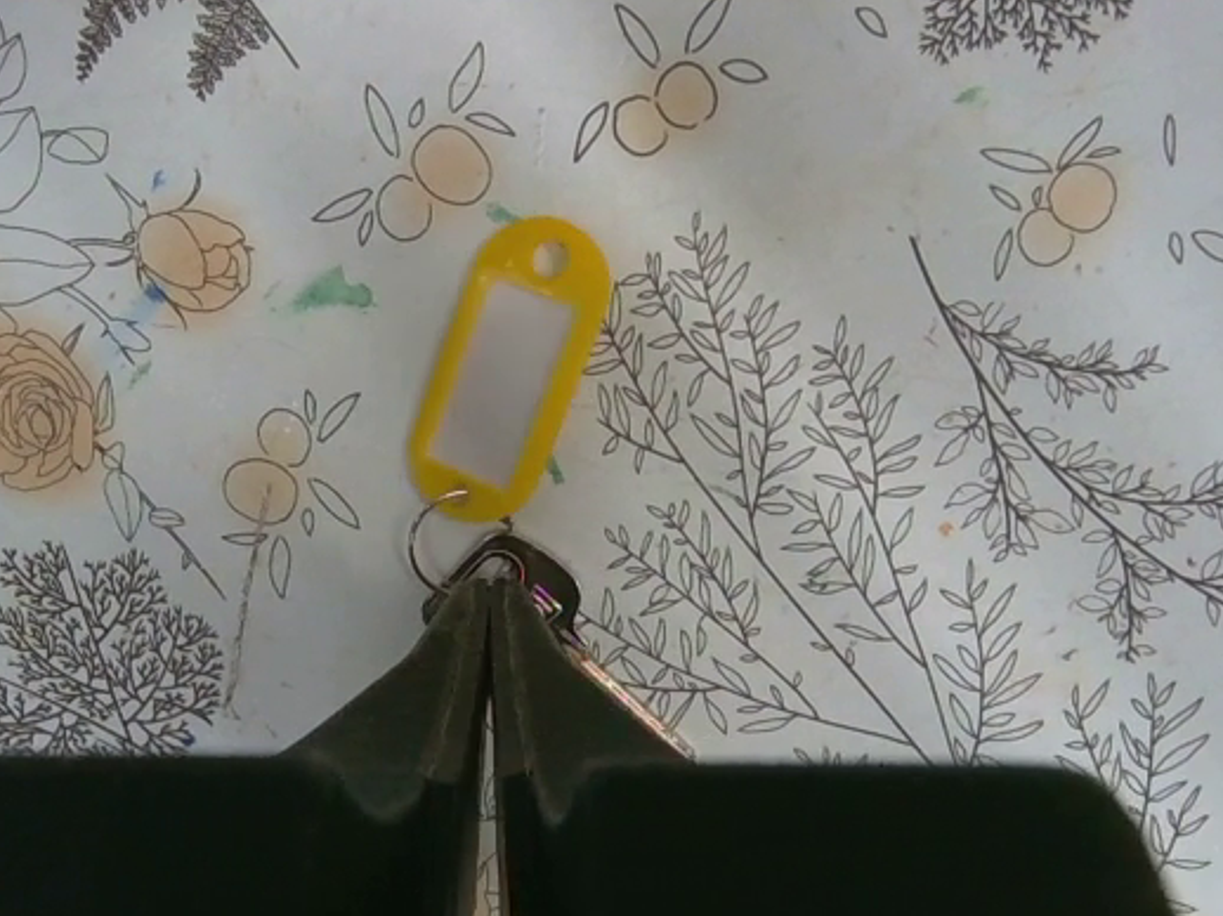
- the yellow tag aperture needed: 0.9 inches.
- the yellow tag observed depth: 5.7 inches.
- object length the yellow tag: 2.0 inches.
